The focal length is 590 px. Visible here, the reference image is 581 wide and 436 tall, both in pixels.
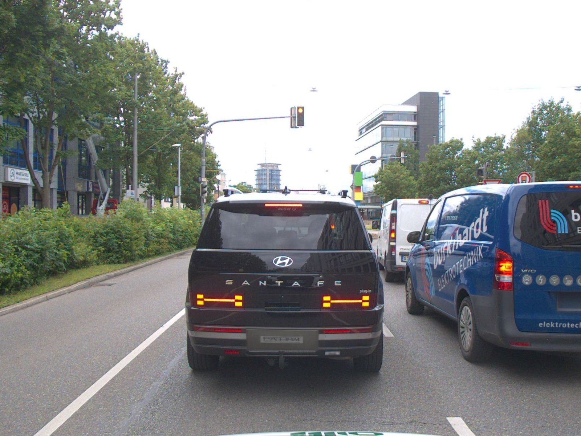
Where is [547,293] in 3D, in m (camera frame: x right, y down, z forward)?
(2.39, 0.67, 5.40)

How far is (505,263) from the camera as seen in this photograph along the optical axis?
5500mm

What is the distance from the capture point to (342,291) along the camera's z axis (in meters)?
4.83

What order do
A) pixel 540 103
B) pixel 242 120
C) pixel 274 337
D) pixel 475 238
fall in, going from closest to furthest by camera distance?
pixel 274 337
pixel 475 238
pixel 242 120
pixel 540 103

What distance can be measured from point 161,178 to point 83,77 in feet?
82.1

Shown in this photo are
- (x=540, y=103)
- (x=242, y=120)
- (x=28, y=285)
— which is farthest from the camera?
(x=540, y=103)

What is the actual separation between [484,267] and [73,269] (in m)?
12.3

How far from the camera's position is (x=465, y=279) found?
6.60m

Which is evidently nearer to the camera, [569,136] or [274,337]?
[274,337]

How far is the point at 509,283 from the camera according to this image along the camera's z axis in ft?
18.1

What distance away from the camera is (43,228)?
1316cm

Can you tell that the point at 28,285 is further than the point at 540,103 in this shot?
No

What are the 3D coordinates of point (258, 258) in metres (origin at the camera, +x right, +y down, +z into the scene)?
(-0.27, 0.32, 4.97)

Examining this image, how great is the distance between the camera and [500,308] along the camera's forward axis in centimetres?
553

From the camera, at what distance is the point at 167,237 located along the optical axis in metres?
21.8

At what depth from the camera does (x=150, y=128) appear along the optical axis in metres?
41.8

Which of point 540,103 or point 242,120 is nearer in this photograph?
point 242,120

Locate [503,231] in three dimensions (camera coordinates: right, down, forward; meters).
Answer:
(2.05, 0.12, 5.59)

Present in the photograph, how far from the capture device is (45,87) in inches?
1004

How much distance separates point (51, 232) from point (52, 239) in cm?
23

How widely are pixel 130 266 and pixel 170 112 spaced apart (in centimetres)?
3328

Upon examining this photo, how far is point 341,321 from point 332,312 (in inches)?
4.4

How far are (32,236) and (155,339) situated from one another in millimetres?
6145
